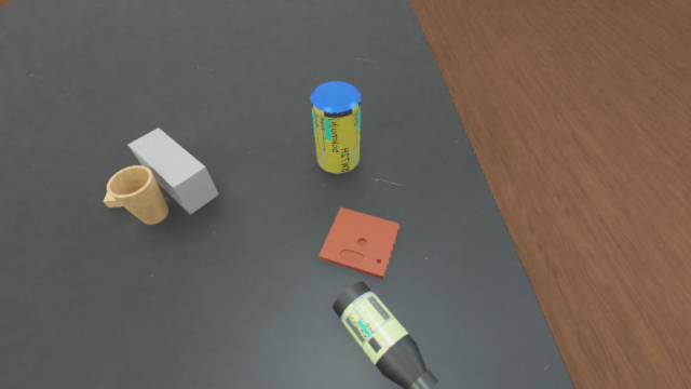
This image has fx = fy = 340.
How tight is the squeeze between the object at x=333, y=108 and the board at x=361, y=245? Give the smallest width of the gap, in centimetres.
6.6 centimeters
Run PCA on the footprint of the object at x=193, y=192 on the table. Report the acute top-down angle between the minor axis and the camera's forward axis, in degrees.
42 deg
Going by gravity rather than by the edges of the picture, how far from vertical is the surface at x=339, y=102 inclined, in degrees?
89 deg
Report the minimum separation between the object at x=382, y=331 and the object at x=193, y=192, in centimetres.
24.6 centimeters
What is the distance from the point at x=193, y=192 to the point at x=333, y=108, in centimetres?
22.0 centimeters
